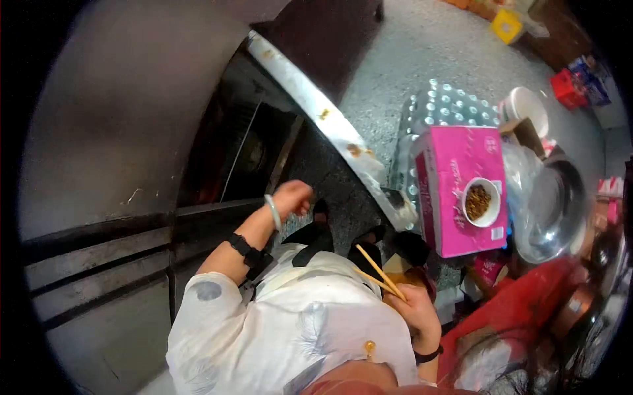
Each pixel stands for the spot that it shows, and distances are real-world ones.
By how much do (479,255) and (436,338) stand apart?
100.0cm

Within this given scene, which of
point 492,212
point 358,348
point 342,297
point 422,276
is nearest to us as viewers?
point 358,348

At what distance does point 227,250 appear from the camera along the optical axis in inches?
12.38

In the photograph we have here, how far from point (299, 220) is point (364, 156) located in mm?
942

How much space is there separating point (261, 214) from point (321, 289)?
0.619 ft

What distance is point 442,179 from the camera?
44.6 centimetres

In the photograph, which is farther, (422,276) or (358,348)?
(422,276)

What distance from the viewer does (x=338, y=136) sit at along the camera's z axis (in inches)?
13.39

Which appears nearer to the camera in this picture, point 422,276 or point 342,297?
point 342,297

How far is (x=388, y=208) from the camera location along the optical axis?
341mm

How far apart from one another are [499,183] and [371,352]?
1.735 ft

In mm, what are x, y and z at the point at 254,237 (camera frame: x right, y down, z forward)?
(-137, 53, 351)

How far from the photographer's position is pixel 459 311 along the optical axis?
3.049 ft

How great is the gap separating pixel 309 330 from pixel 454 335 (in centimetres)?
48.7

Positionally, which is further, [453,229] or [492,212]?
[453,229]

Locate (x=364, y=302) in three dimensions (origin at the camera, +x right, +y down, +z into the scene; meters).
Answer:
(0.050, 0.134, 0.265)

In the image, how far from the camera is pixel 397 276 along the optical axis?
92.2 centimetres

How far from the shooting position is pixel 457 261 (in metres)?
1.084

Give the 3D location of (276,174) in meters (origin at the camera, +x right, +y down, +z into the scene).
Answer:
(-0.295, -0.187, 1.088)

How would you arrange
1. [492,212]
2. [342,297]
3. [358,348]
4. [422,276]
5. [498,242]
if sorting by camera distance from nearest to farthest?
[358,348] < [342,297] < [492,212] < [498,242] < [422,276]

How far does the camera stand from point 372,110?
109.5 cm

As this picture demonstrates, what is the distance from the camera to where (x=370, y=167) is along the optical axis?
0.339 m

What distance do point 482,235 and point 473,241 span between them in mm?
34
